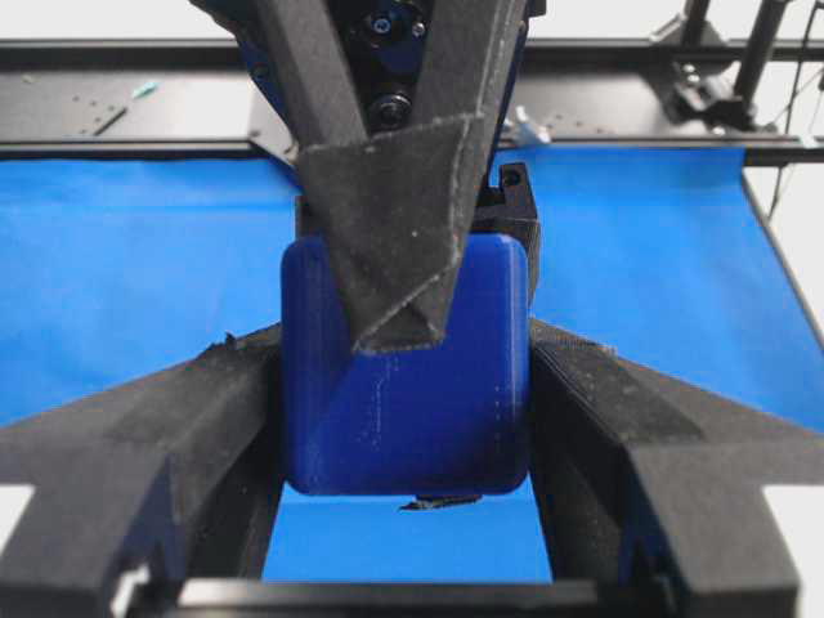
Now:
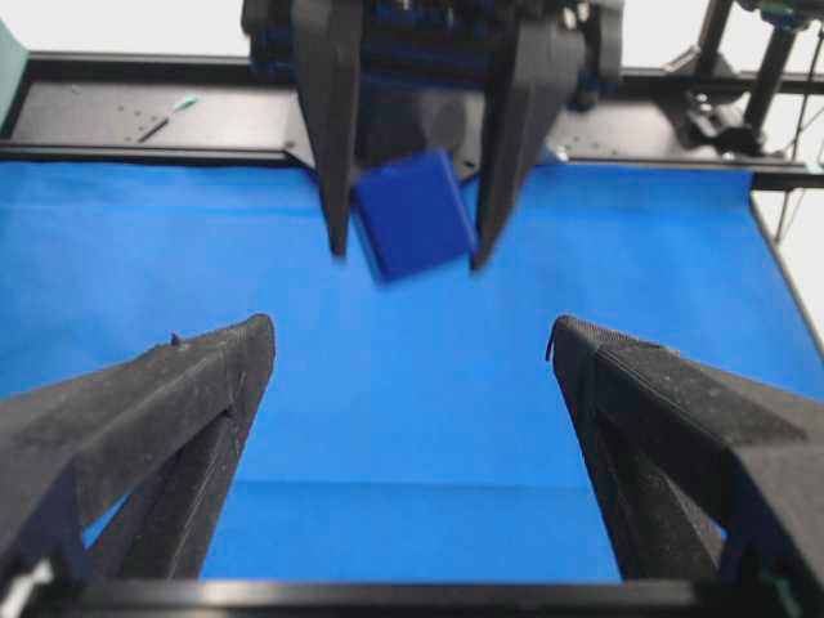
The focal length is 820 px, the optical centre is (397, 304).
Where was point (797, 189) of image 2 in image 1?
[790, 164]
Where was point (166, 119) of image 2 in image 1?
[124, 108]
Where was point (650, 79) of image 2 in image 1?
[635, 49]
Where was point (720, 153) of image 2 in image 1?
[709, 128]
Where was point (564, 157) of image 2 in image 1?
[546, 138]
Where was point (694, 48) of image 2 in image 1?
[680, 16]
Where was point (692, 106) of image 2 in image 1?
[679, 78]
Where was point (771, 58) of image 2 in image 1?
[761, 26]
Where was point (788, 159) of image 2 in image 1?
[781, 132]
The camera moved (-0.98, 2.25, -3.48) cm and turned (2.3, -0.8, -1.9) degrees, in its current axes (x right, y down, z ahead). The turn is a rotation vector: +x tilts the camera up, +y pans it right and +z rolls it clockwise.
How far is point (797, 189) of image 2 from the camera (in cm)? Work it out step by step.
In image 1: (790, 164)
Lens distortion: small
Without the rotation = (790, 164) rotated by (-2.3, 0.8, 1.9) degrees = (806, 210)
Parallax in y = 210 − 189 = 21 px
Pixels from centre = 210 − 304 = -94 px
Depth = (focal length × move down − pixels from centre × move ahead) ÷ parallax = (820 × 2.25 − (-94) × (-3.48)) ÷ 21 = (1845 − 327.12) ÷ 21 = 1517.88 ÷ 21 = 72.3 cm
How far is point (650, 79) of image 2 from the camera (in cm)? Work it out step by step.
In image 1: (635, 49)
Lens distortion: small
Without the rotation = (635, 49) rotated by (-2.3, 0.8, 1.9) degrees = (652, 92)
Parallax in y = 92 − 79 = 13 px
Pixels from centre = 92 − 304 = -212 px
Depth = (focal length × move down − pixels from centre × move ahead) ÷ parallax = (820 × 2.25 − (-212) × (-3.48)) ÷ 13 = (1845 − 737.76) ÷ 13 = 1107.24 ÷ 13 = 85.2 cm
